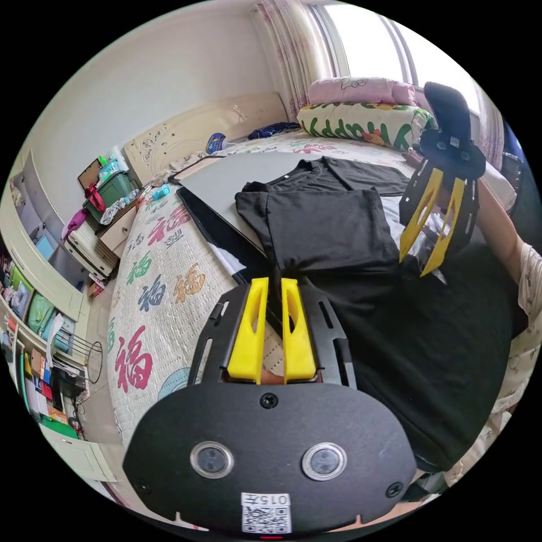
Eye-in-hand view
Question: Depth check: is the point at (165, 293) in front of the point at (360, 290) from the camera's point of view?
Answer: No

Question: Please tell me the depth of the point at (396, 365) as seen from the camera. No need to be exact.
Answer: ~15 centimeters

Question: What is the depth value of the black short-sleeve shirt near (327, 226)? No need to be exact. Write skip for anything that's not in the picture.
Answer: ~32 centimeters

